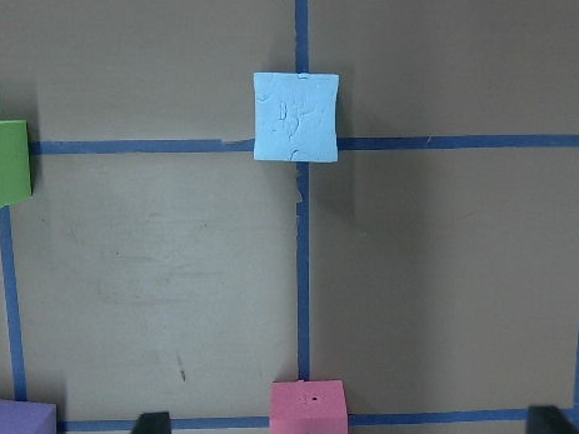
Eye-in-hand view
Input: Give the depth of the spot at pixel 181,317 relative to the camera. I need it in m.
Output: It's 0.485 metres away.
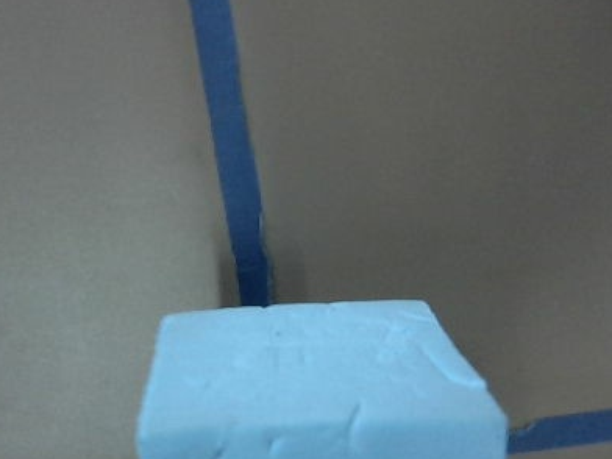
Input: Give the depth of the spot at pixel 528,439 relative to the camera. I need it in m.
Output: It's 0.206 metres away.
